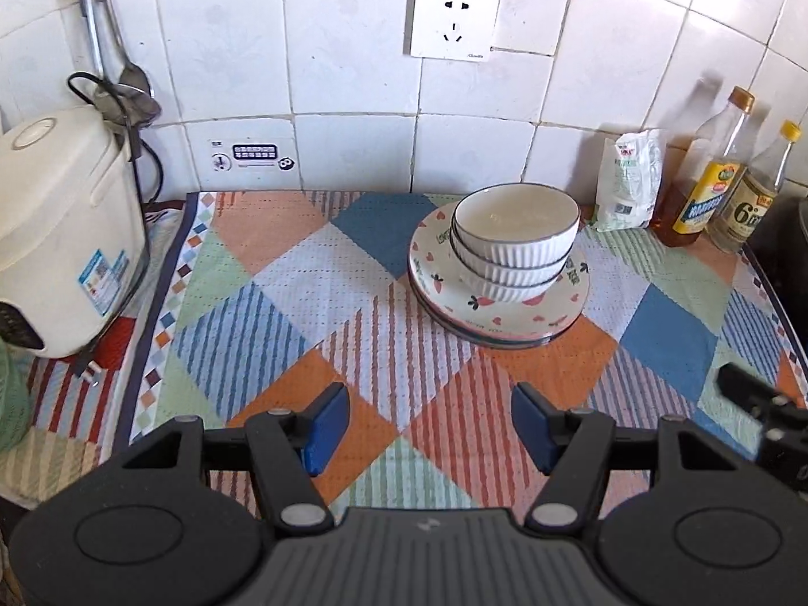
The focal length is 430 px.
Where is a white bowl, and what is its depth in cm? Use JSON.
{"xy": [514, 225], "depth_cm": 38.1}
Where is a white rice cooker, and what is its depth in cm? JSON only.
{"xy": [62, 225], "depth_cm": 29.4}
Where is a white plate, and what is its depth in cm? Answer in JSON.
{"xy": [543, 316], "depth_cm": 43.9}
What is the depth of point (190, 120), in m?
0.456
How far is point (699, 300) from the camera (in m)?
0.511
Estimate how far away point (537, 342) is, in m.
0.406
